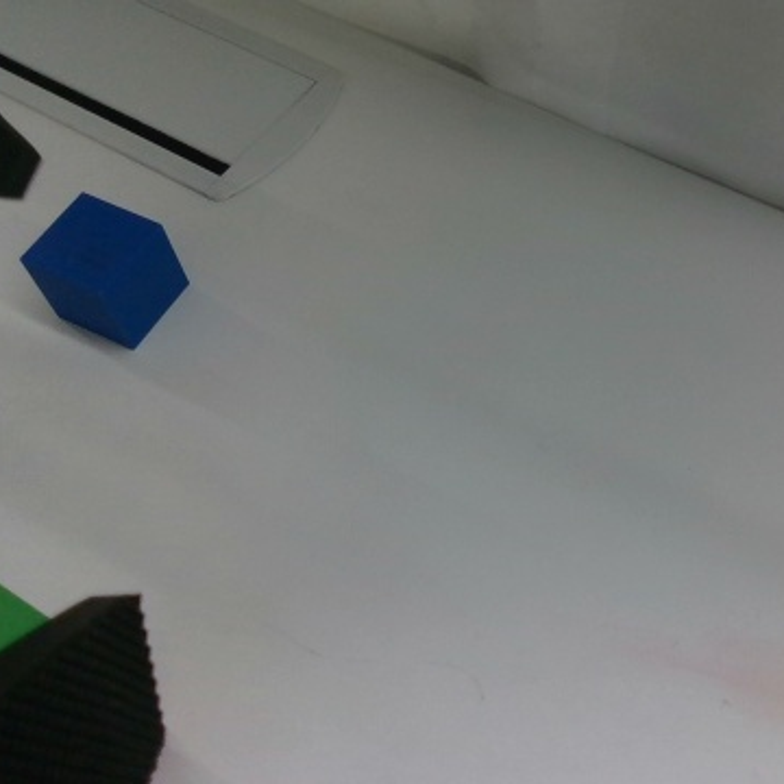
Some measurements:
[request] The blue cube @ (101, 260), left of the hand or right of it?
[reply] I'd say left.
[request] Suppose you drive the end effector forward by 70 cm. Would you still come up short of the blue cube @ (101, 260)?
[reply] no
